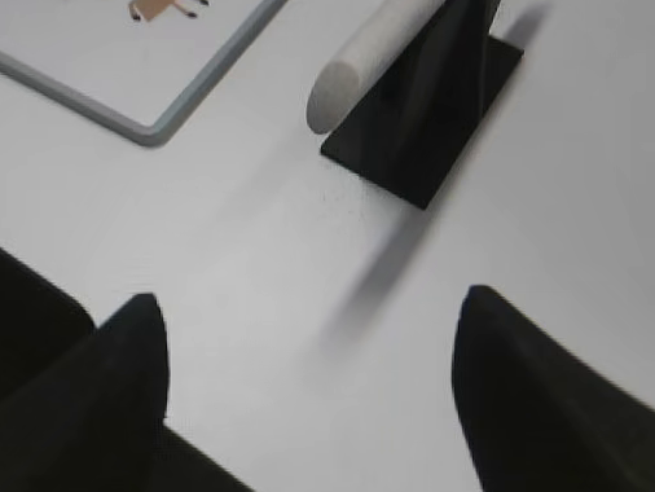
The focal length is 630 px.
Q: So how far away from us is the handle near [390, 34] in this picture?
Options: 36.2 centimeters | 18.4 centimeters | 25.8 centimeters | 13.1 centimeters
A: 25.8 centimeters
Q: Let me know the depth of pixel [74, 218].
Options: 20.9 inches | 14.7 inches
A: 14.7 inches
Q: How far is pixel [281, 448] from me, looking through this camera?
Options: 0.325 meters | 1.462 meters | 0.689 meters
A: 0.325 meters
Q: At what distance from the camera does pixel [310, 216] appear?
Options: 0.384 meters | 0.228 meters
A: 0.384 meters
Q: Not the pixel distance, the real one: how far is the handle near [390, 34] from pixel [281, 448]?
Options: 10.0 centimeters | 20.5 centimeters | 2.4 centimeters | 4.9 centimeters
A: 20.5 centimeters
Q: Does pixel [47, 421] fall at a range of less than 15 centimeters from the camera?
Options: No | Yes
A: Yes
